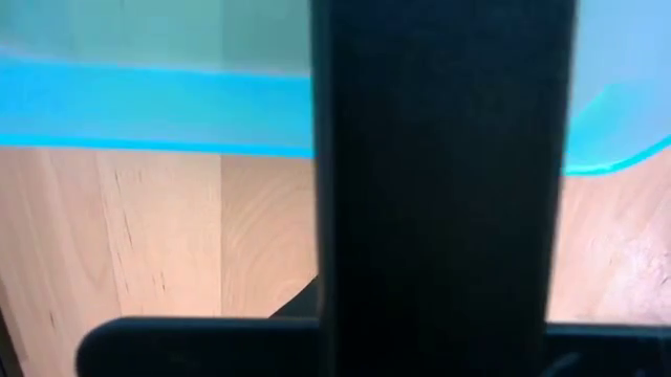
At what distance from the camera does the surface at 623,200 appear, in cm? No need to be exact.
15 centimeters
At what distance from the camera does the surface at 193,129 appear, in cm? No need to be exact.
12 centimeters
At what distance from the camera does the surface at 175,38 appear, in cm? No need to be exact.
11 centimeters
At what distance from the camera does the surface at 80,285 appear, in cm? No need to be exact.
15 centimeters
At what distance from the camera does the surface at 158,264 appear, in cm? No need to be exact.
15 centimeters
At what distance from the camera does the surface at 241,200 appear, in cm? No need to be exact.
14 centimeters
